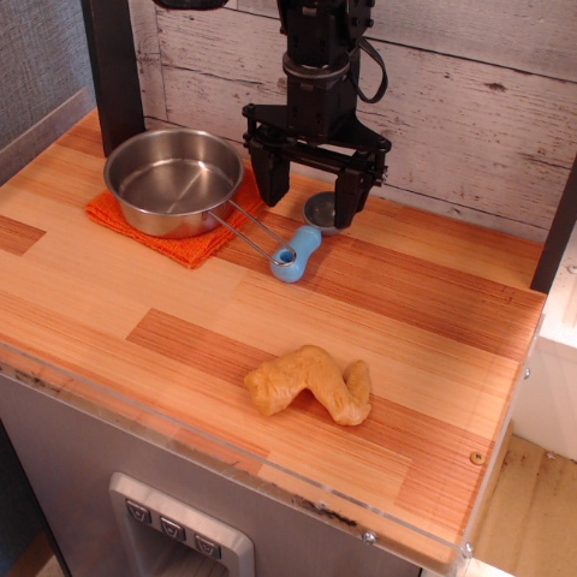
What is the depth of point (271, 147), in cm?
48.4
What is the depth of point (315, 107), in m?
0.444
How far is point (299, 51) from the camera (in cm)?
42.4
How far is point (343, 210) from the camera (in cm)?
48.1
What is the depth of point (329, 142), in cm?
45.6
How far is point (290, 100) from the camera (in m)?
0.450
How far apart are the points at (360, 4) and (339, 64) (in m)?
0.036
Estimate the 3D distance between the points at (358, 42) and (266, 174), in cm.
10.9
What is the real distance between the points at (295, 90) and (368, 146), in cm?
5.6
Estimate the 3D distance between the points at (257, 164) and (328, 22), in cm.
11.6
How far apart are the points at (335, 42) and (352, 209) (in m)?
0.110
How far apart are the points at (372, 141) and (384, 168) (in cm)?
2.0
